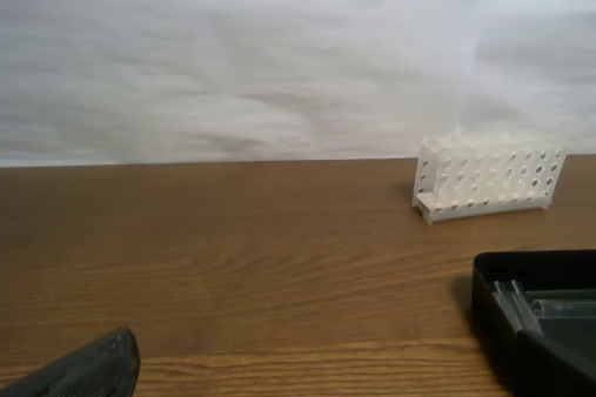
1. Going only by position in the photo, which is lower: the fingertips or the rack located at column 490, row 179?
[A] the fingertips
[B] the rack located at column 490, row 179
[A]
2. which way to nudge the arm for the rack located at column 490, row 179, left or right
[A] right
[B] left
[A]
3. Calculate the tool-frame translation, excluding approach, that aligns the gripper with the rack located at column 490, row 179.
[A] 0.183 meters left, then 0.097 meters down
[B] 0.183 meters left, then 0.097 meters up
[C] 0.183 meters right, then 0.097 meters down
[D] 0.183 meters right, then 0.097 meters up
[C]
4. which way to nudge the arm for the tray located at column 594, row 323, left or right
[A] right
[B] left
[A]
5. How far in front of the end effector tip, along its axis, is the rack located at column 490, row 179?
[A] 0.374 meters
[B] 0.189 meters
[A]
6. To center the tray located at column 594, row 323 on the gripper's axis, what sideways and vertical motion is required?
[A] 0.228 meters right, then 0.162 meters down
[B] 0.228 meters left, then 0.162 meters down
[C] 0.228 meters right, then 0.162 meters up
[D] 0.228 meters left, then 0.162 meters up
[A]
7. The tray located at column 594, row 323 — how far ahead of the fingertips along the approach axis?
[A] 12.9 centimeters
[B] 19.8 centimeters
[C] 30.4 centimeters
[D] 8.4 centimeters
[B]
